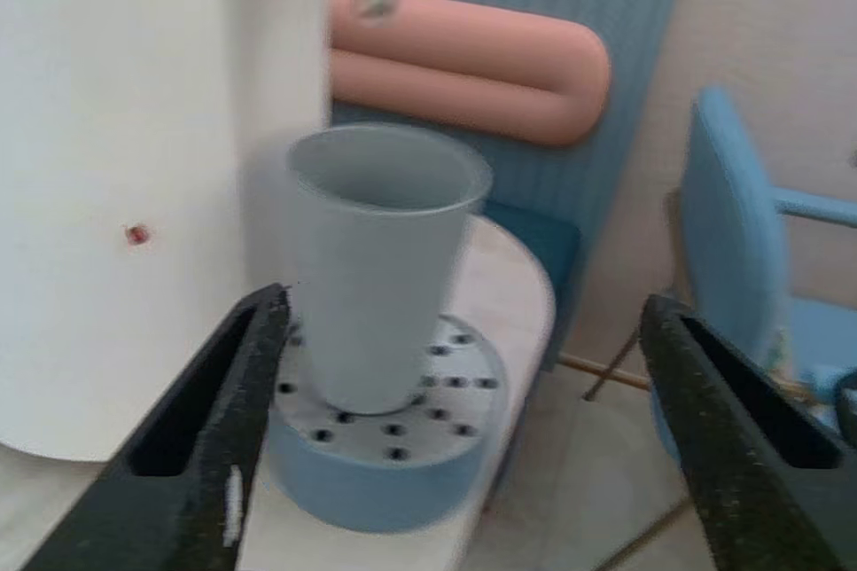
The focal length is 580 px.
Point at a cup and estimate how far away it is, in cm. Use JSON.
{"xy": [385, 267], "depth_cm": 21.5}
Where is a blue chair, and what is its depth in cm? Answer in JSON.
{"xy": [740, 267], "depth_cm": 61.5}
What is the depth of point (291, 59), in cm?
23.7
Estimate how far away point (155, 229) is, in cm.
21.9
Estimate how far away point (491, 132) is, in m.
1.141
